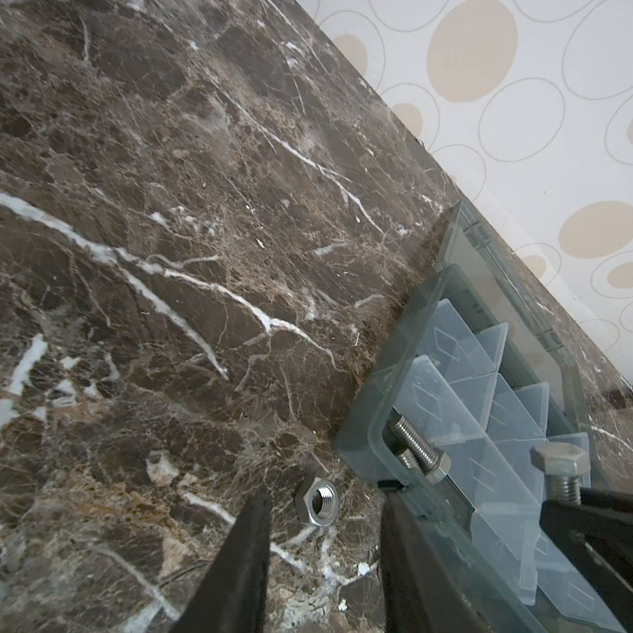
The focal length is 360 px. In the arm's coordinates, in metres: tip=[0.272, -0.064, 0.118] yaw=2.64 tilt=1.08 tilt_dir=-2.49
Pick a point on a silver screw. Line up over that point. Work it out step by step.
Silver screw: at (561, 460)
Where the gripper would land: (180, 517)
Gap right in the image ≈ 0.151 m
Gap up in the image ≈ 0.022 m
Image right, in the arm's axes = (cos(yaw), sin(yaw)) = (cos(2.64), sin(2.64)) = (-0.877, 0.481)
Image up, in the arm's axes = (-sin(yaw), cos(yaw)) = (-0.481, -0.877)
Move = gap right × image right + gap up × image up = 0.151 × (-0.877, 0.481) + 0.022 × (-0.481, -0.877) = (-0.143, 0.053) m
Target = tip + move = (0.272, -0.064) + (-0.143, 0.053) = (0.129, -0.011) m
Length of the move = √((-0.143)² + 0.053²) = 0.153 m
Lined up to begin with (within 0.02 m)? 0.153 ≥ 0.02, so no
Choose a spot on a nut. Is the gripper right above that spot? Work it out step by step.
Nut: at (318, 502)
Where the gripper would land: (180, 517)
Gap right in the image ≈ 0.083 m
Gap up in the image ≈ 0.007 m
Image right, in the arm's axes = (cos(yaw), sin(yaw)) = (cos(2.64), sin(2.64)) = (-0.877, 0.481)
Image up, in the arm's axes = (-sin(yaw), cos(yaw)) = (-0.481, -0.877)
Move = gap right × image right + gap up × image up = 0.083 × (-0.877, 0.481) + 0.007 × (-0.481, -0.877) = (-0.076, 0.034) m
Target = tip + move = (0.272, -0.064) + (-0.076, 0.034) = (0.196, -0.030) m
Length of the move = √((-0.076)² + 0.034²) = 0.083 m
Lined up (within 0.02 m)? 0.083 ≥ 0.02, so no
